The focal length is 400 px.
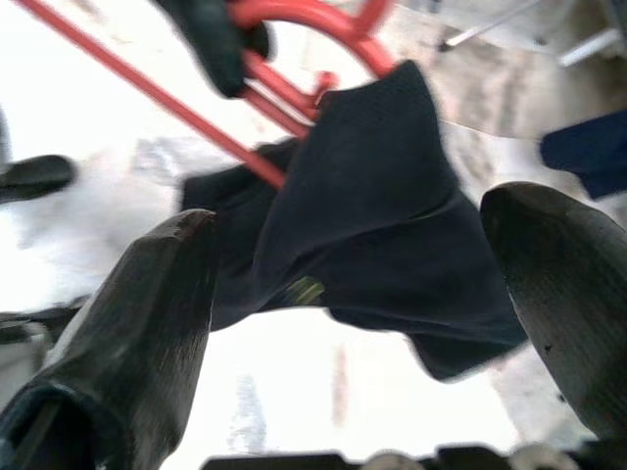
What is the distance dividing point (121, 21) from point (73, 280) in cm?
54.4

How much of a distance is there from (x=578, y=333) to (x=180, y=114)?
0.539ft

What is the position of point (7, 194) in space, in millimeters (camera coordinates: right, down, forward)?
(-521, -62, 671)

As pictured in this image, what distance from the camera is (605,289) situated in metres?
0.063

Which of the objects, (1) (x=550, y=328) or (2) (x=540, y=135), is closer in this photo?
(1) (x=550, y=328)

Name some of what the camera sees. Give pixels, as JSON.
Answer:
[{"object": "garment", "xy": [381, 214]}]

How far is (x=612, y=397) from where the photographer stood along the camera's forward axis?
65mm

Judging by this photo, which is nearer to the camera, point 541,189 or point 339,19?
point 541,189

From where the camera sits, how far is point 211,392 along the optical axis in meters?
0.799

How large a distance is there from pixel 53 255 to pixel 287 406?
0.549 m

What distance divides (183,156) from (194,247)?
811mm

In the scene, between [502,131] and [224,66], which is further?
[502,131]

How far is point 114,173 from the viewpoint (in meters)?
0.784

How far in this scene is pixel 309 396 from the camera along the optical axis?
0.864 m

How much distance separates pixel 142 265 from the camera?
0.216 ft

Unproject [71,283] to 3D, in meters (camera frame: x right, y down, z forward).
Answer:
(-0.442, 0.096, 0.718)

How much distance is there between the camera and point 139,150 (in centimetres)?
80.7

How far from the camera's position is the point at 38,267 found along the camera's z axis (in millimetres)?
703
